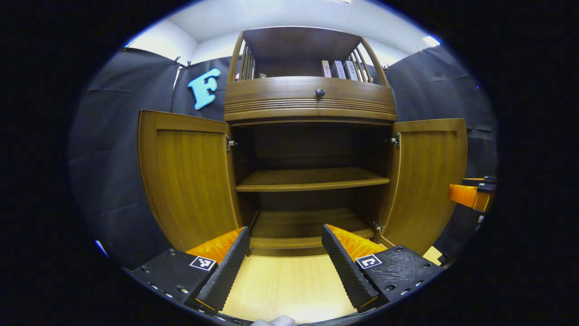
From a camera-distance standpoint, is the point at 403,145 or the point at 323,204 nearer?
the point at 403,145

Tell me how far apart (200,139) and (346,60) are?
2.445 feet

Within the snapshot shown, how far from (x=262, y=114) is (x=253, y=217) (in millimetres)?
509

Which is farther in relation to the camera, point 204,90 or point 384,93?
point 204,90

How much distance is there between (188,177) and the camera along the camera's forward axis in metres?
0.220

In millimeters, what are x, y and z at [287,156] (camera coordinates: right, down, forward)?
(1, -50, 716)

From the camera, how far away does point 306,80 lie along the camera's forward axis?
0.341 metres

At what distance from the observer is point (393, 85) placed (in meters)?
0.800

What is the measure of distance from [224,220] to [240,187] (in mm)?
119

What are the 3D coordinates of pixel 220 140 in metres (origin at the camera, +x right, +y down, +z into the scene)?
(-0.170, -0.072, 0.337)

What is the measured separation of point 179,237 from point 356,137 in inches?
31.83

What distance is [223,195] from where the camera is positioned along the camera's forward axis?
34.7 centimetres

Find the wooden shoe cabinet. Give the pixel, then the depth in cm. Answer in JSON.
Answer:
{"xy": [310, 103], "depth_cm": 35.0}

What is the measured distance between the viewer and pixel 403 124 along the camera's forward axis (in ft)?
1.019

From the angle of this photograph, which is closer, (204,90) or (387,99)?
(387,99)

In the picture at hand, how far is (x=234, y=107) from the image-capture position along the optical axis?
34.9 cm

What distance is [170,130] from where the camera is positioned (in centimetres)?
16.3

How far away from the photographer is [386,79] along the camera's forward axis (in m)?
0.334
